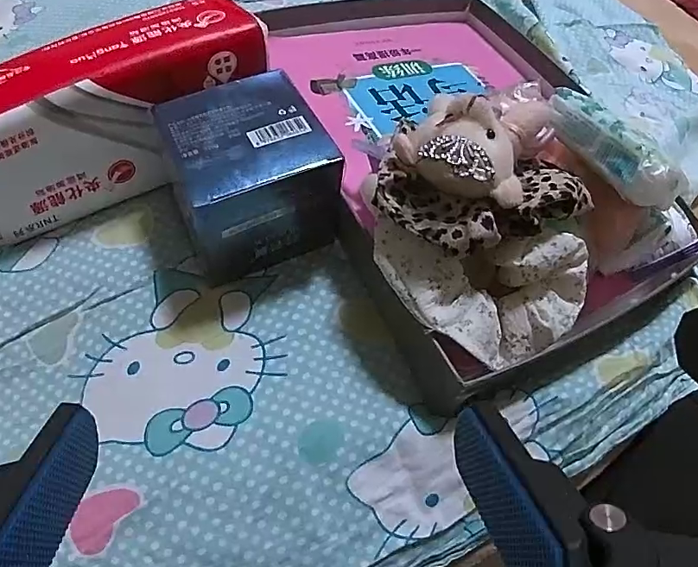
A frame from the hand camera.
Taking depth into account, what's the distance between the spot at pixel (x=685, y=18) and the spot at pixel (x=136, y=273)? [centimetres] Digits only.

78.4

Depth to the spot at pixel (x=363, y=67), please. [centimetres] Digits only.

37.2

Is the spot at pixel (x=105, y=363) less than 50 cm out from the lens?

Yes.

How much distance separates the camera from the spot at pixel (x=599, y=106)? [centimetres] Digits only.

24.2

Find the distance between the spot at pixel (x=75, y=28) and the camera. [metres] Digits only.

0.386

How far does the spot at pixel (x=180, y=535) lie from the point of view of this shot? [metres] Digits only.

0.194

